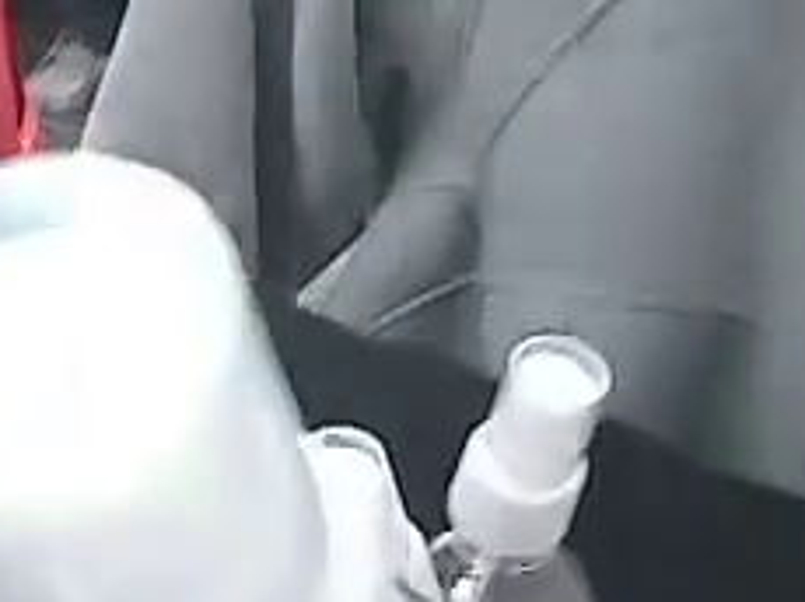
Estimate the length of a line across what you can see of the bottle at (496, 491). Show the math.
True span ~ 2.5 cm
Endpoints: (451, 488), (580, 498)
Apparent span = sqrt((580 - 451)**2 + (498 - 488)**2) = 129 px
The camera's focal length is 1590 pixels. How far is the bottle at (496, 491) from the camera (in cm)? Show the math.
Depth = focal length * true span / apparent span = 1590 * 2.5 / 129 = 30.8 cm
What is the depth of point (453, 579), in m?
0.312
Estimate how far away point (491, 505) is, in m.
0.301
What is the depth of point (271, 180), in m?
0.770
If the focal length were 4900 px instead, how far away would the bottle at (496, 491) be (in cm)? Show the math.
Depth = focal length * true span / apparent span = 4900 * 2.5 / 129 = 95.0 cm
